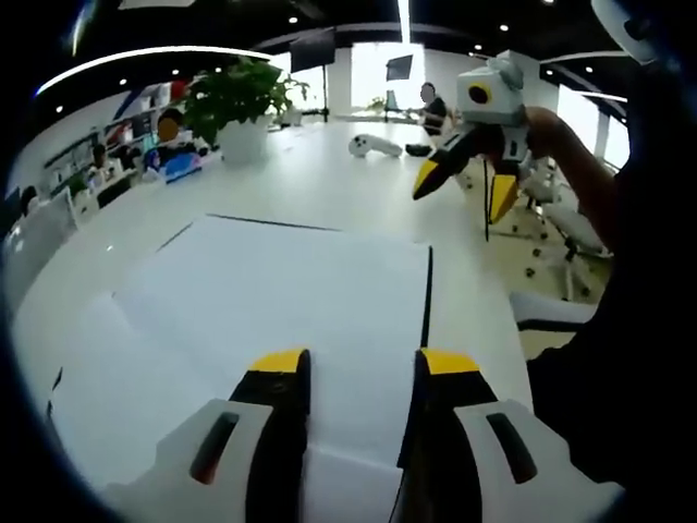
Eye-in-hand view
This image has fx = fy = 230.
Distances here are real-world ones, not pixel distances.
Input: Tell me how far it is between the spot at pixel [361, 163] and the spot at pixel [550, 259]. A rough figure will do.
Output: Approximately 176cm
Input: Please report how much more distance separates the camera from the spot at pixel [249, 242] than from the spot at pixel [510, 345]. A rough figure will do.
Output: Approximately 9cm
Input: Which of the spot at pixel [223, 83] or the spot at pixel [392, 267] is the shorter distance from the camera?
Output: The spot at pixel [392, 267]
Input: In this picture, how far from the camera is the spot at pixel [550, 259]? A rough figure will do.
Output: Approximately 136cm
